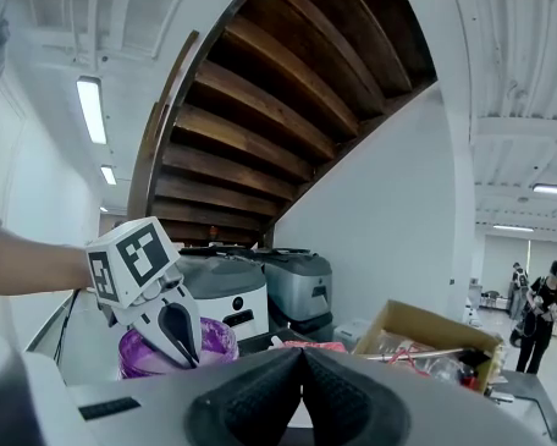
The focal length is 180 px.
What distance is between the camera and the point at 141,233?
0.174 m

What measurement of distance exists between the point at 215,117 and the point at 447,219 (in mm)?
1608

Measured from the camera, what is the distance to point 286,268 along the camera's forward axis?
1124 mm

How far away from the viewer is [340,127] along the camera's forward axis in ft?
4.371

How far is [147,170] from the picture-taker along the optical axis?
4.715ft

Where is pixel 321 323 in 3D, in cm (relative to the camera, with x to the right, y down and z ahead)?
(29.9, 70.6, 115.0)

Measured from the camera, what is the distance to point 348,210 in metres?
1.431

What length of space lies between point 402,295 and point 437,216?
0.597 meters

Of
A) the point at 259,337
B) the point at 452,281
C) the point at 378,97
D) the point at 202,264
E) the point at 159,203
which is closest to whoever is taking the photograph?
the point at 259,337

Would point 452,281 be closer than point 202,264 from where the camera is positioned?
No

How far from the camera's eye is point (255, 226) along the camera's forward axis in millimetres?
2122

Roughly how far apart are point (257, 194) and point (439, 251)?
62.92 inches

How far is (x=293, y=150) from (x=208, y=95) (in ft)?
2.513

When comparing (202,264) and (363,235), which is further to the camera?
(363,235)

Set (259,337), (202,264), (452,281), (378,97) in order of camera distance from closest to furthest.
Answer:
1. (259,337)
2. (202,264)
3. (452,281)
4. (378,97)

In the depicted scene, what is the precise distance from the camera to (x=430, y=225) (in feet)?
3.257

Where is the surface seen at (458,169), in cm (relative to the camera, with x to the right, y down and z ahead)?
(124.2, -44.7, 95.3)

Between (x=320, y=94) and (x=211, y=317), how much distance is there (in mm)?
1329

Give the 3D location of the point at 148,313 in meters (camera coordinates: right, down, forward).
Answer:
(-0.158, 0.099, 0.182)

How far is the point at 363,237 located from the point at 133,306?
4.605 feet

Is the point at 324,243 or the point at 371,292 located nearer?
the point at 371,292

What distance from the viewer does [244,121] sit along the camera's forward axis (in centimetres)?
117.7

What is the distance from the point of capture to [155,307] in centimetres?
19.3
